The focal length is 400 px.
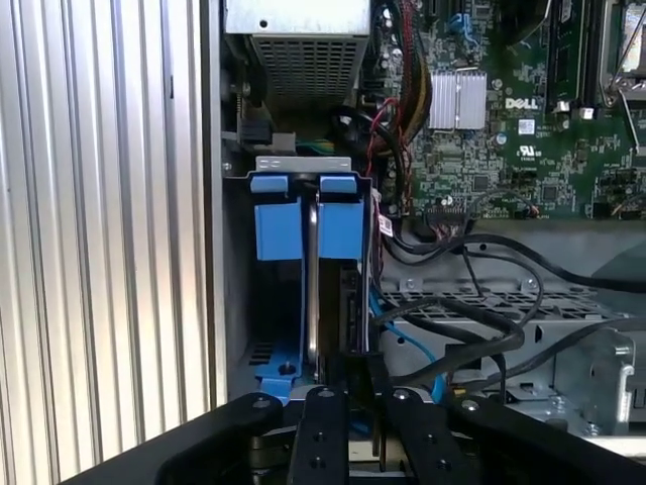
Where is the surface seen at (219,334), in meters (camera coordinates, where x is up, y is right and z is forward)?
(-0.039, -0.047, 0.181)

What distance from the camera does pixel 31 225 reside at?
337 mm

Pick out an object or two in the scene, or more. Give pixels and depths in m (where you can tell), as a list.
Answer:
- disk (339, 293): 0.196 m
- blue cable (416, 345)

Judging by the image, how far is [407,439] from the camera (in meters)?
0.081

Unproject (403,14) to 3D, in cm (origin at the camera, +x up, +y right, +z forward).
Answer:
(14.2, 4.9, 24.2)

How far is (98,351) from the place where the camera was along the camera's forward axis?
0.346 metres

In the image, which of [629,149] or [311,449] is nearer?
[311,449]

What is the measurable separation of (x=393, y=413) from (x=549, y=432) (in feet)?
0.109

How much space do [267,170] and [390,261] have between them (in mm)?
180

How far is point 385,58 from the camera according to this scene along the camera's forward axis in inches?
12.11

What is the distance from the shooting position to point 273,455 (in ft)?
0.312

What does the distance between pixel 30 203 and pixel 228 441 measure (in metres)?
0.344

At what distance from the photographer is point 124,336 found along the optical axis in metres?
0.346

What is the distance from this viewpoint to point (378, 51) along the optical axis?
11.99 inches

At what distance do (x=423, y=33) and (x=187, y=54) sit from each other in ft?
0.632

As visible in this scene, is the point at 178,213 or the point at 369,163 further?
the point at 178,213

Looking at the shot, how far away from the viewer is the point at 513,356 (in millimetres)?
256

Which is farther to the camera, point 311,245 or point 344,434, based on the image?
point 311,245
